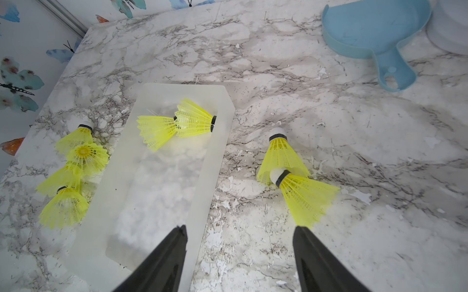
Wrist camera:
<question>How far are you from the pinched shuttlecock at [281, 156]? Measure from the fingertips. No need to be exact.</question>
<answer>About 124 millimetres.</answer>
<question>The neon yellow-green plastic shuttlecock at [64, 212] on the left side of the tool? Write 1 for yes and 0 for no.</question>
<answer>1</answer>
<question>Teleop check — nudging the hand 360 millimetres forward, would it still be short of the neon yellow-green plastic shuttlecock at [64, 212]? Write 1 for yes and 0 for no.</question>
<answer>0</answer>
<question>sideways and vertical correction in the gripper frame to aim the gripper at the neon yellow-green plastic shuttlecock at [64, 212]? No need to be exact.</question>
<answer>Left by 317 millimetres; down by 150 millimetres.</answer>
